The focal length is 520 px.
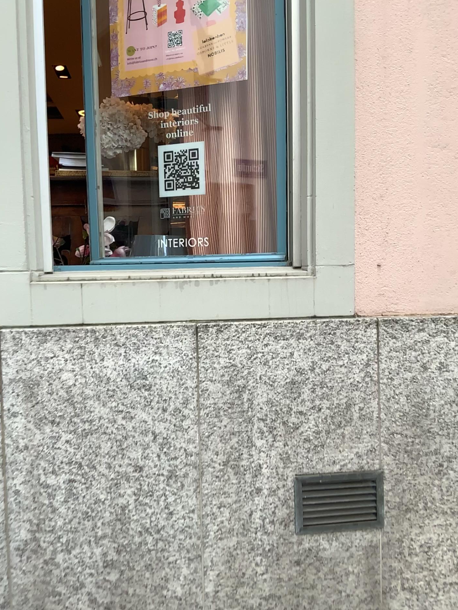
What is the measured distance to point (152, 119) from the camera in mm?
2208

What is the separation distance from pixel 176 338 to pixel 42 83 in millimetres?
990

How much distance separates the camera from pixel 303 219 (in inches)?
70.5

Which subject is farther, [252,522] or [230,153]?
[230,153]

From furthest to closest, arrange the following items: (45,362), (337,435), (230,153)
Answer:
(230,153), (337,435), (45,362)

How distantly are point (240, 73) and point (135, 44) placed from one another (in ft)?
1.54

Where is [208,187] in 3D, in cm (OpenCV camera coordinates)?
(-9, -50, 221)

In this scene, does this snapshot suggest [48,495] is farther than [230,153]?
No

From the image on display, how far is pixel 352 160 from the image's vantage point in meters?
1.76

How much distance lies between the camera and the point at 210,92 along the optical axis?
2250mm

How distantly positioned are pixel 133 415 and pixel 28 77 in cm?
116

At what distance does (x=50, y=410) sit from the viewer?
168 cm

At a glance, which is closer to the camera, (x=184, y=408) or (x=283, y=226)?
(x=184, y=408)

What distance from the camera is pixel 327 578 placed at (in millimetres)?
1807

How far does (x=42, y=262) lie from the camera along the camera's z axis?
67.8 inches

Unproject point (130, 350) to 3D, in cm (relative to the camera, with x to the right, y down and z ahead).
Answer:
(-32, 15, 170)

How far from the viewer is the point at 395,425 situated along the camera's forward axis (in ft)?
5.92

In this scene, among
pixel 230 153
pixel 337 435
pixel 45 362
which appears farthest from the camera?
pixel 230 153

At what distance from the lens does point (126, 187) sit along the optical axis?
244 cm

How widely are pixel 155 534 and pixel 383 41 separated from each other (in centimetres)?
182

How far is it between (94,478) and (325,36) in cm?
164

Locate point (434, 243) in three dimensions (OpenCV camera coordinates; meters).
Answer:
(0.72, -0.22, 1.81)

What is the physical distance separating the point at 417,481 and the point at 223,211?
127 cm
